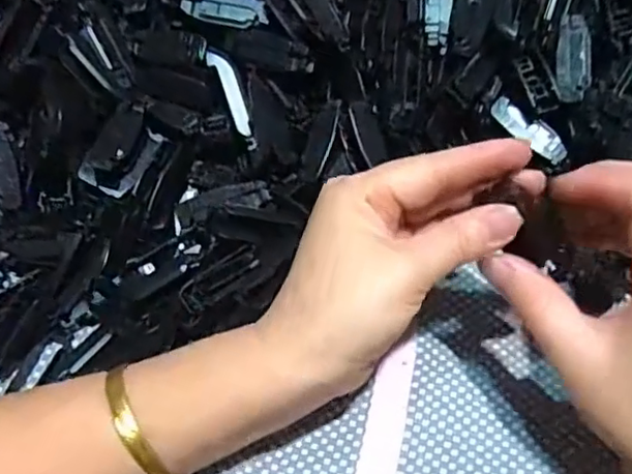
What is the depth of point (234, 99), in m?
0.33
